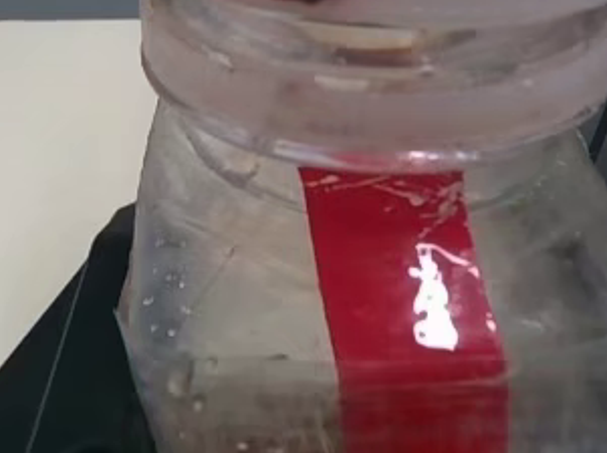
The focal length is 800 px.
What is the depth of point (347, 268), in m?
0.059
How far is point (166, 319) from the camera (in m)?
0.061
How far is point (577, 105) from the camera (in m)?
0.060
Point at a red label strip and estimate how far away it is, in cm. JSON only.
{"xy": [410, 321], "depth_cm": 5.7}
